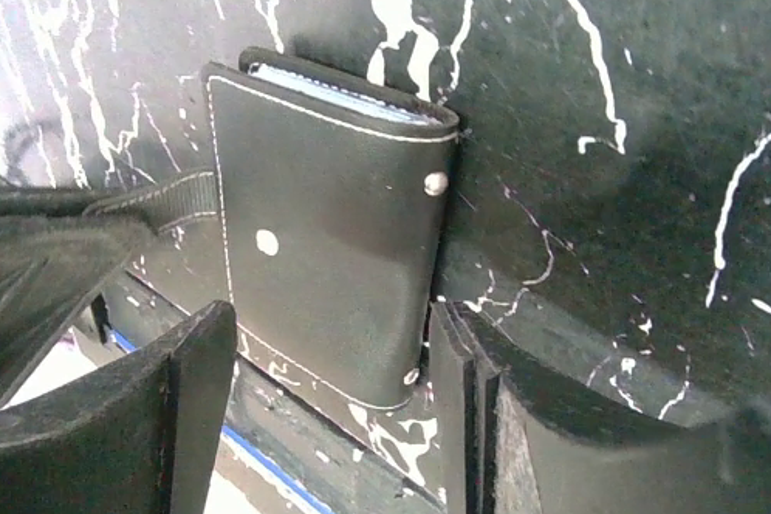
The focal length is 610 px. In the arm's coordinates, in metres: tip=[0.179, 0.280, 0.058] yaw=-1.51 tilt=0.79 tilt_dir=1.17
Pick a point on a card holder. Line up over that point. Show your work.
Card holder: pixel (330, 160)
Going straight down, the gripper lands at: (404, 262)
Offset right in the picture ≈ -0.021 m
Offset up in the picture ≈ 0.025 m
Picture right, in the arm's axes = (cos(yaw), sin(yaw)) = (cos(-1.51), sin(-1.51)) = (0.061, -0.998)
Picture up, in the arm's axes = (-sin(yaw), cos(yaw)) = (0.998, 0.061)
Move = offset right × picture right + offset up × picture up = -0.021 × (0.061, -0.998) + 0.025 × (0.998, 0.061) = (0.024, 0.022) m
Goal = tip + move = (0.179, 0.280) + (0.024, 0.022) = (0.203, 0.302) m
Distance to move = √(0.024² + 0.022²) = 0.033 m
Lined up to begin with (within 0.02 m)? 0.033 ≥ 0.02, so no
